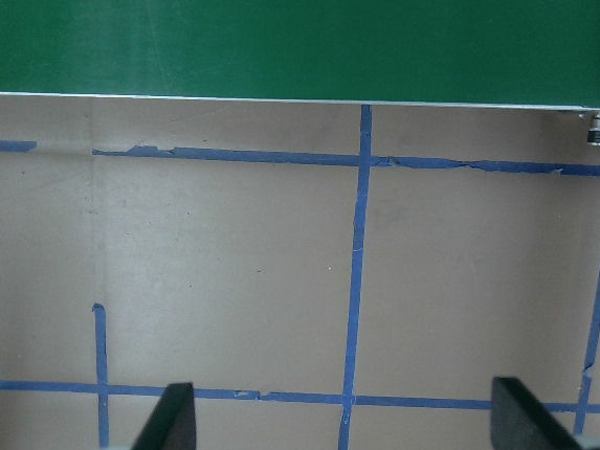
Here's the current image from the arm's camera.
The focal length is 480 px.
What is the distance between the camera and pixel (360, 374)? (in centimeters) Format: JSON
=> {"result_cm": 48.3}
Depth estimate for pixel (228, 390), please. (in centimeters) Format: JSON
=> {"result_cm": 48.8}
Of the two, pixel (215, 145) and pixel (563, 98), which is closest to the camera? Format: JSON
=> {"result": "pixel (563, 98)"}
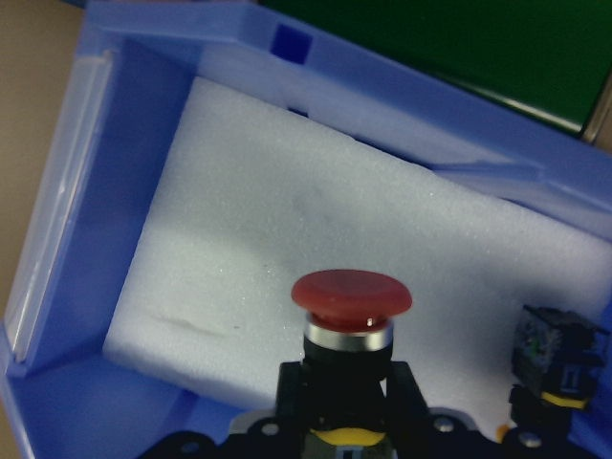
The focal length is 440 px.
What is the distance between the camera and pixel (360, 372)? (in centimeters) Format: JSON
=> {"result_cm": 14.3}
Depth estimate for pixel (309, 87), please. (in centimeters) Format: JSON
=> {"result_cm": 16.3}
Of the two, pixel (349, 191) and pixel (111, 162), which is closest to the camera? Format: JSON
=> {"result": "pixel (111, 162)"}
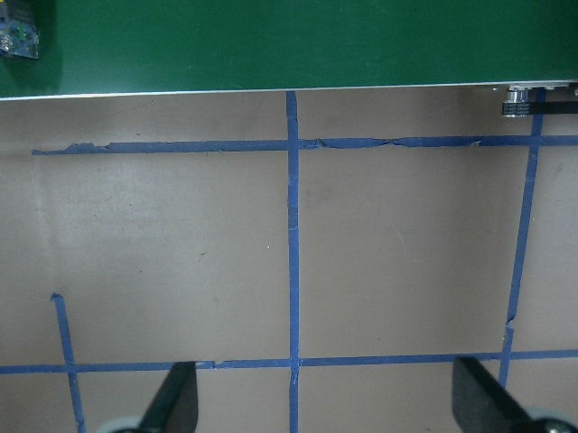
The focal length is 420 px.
What is the distance between the camera and pixel (291, 328)? (in centimeters) Format: JSON
=> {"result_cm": 45.1}
Depth estimate for pixel (523, 156), please. (in centimeters) Format: JSON
=> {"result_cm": 41.0}
Of the two, pixel (320, 326) and pixel (509, 105), which is closest to the camera? Format: JSON
=> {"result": "pixel (509, 105)"}
